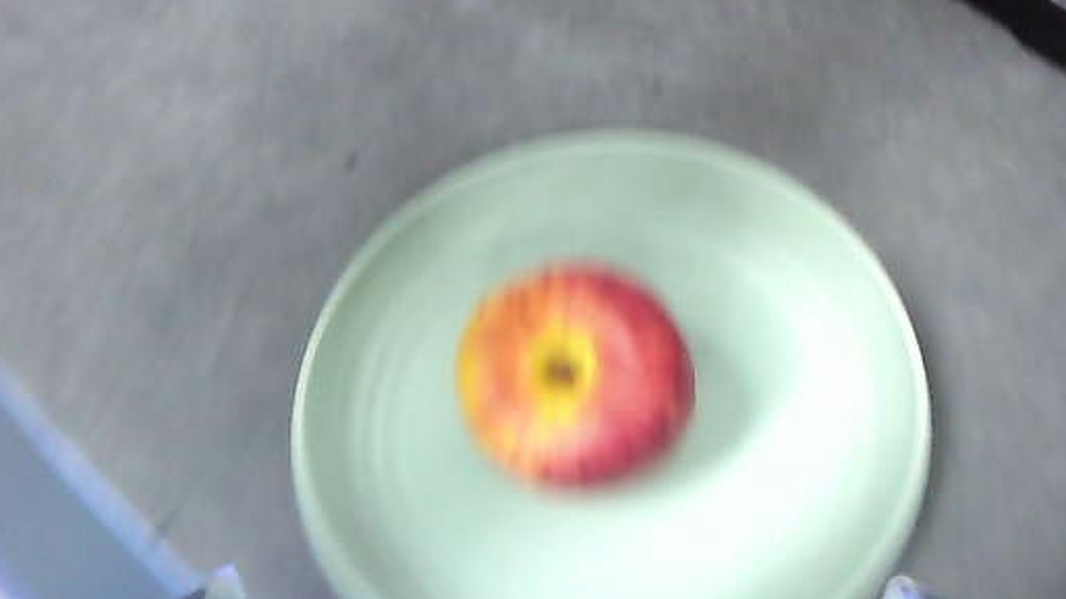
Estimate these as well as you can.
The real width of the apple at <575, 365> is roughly 69 millimetres.
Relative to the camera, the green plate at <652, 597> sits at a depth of 296 millimetres.
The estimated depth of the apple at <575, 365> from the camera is 272 millimetres.
